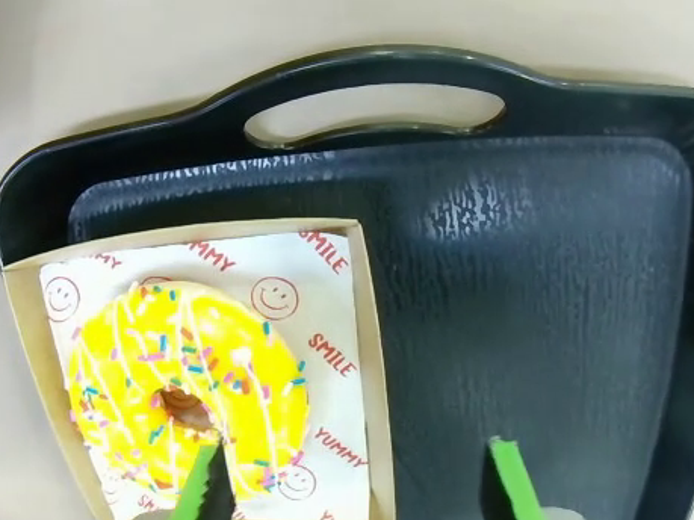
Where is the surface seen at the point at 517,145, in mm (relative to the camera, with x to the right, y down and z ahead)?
(61, -41, 187)

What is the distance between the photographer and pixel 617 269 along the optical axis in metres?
0.200

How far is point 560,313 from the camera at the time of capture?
206 mm

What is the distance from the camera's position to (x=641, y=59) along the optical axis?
0.177 m

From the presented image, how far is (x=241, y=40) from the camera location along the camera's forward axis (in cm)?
18.1

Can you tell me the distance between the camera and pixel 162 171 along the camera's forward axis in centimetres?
19.2

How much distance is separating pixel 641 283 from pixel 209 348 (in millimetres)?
169

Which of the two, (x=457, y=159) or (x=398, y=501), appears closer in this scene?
(x=457, y=159)

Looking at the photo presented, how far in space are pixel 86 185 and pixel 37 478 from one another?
173 millimetres

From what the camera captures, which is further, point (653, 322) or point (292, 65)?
point (653, 322)

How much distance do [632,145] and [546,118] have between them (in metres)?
0.041

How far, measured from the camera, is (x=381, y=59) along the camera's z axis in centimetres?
14.7

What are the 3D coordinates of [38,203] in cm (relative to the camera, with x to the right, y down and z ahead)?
(-11.4, -2.3, 18.2)

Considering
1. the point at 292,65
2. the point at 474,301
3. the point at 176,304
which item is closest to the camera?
the point at 292,65

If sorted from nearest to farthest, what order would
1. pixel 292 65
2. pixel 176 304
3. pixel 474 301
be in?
pixel 292 65
pixel 176 304
pixel 474 301

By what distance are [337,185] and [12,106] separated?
0.449ft

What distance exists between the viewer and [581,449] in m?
0.227

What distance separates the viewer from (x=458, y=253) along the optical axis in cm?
19.9

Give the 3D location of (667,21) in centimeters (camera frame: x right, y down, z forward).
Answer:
(12.2, -9.4, 17.2)

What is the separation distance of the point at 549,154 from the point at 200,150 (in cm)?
12.3

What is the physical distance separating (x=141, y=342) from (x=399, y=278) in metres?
0.095

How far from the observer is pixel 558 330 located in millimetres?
208

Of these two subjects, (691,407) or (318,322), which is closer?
(318,322)
